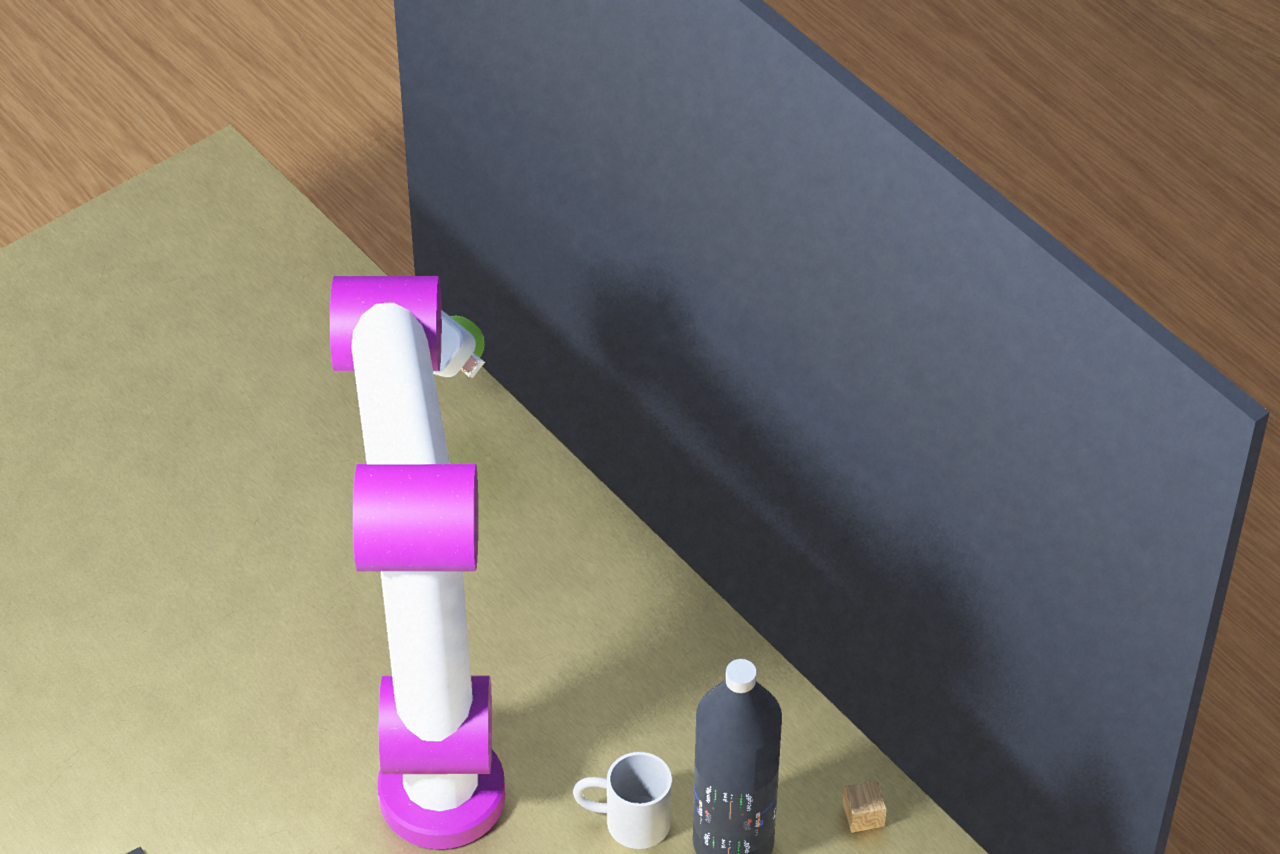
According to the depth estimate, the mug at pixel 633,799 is 11.3 ft from the camera.
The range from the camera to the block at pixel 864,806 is 11.2 ft.
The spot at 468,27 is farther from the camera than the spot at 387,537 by 3.5 ft.
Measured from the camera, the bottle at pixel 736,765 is 10.6 ft away.
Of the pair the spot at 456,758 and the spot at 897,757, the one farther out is the spot at 897,757.
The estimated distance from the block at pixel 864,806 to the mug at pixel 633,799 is 0.8 ft.
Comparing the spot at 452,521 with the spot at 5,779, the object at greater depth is the spot at 5,779.
